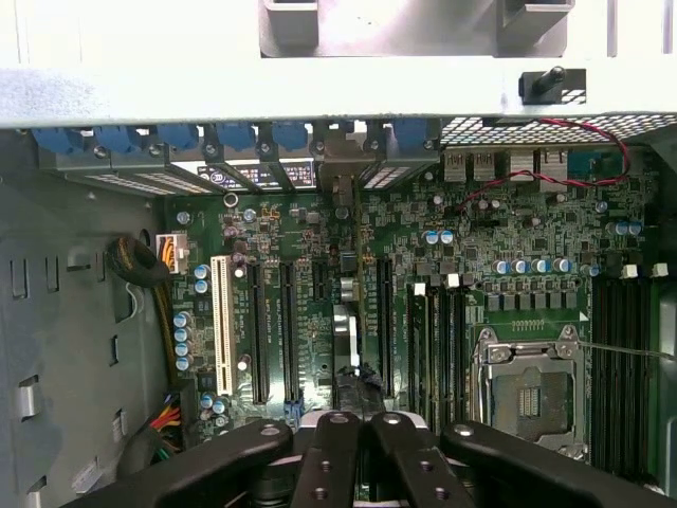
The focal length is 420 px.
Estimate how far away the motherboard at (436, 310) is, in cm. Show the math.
Physical span ≈ 31.2 cm
Edges: (175, 310), (650, 310)
Span in pixels = 650 - 175 = 475 px
Distance from the camera = focal length * physical span / span in pixels = 420 * 31.2 / 475 = 27.6 cm
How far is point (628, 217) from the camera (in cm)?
27.3
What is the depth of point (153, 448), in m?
0.215
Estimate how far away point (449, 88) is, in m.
0.115
